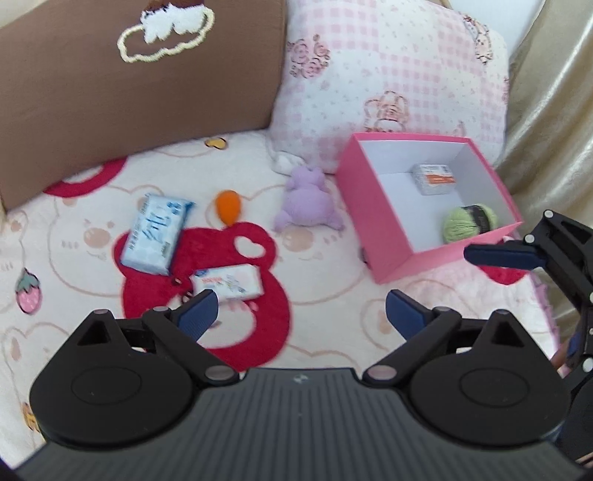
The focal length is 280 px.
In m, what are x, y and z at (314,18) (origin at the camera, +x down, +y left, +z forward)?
(-0.343, -0.025, 0.356)

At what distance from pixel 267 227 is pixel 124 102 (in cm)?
30.9

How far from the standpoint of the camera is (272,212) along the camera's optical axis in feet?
1.413

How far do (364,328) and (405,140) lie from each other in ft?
1.023

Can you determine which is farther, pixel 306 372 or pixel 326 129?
pixel 326 129

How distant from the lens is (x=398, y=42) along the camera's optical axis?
0.402 metres

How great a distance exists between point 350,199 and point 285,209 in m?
0.106

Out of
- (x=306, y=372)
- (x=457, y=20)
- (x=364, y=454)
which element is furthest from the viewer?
(x=457, y=20)

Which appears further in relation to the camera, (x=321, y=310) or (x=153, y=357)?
(x=321, y=310)

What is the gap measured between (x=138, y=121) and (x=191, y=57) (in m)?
0.136

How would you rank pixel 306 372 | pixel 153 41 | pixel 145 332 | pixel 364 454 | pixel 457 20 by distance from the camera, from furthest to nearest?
pixel 457 20 > pixel 153 41 > pixel 145 332 > pixel 306 372 > pixel 364 454

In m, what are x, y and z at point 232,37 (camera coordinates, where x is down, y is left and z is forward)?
(-0.290, 0.101, 0.338)

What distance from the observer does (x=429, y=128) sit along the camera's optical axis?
493 millimetres

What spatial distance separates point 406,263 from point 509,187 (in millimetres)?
783

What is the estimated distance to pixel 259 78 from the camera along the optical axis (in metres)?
0.414

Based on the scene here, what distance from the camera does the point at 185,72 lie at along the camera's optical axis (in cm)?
35.0

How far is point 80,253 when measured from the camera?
330mm

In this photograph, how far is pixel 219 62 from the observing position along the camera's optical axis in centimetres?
36.2

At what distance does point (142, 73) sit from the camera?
1.058 feet

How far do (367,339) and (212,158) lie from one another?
1.248 feet

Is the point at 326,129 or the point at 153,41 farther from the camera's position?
the point at 326,129

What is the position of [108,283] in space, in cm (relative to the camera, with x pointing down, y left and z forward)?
(7.8, 27.1, 32.1)

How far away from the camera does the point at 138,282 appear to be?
33.4cm
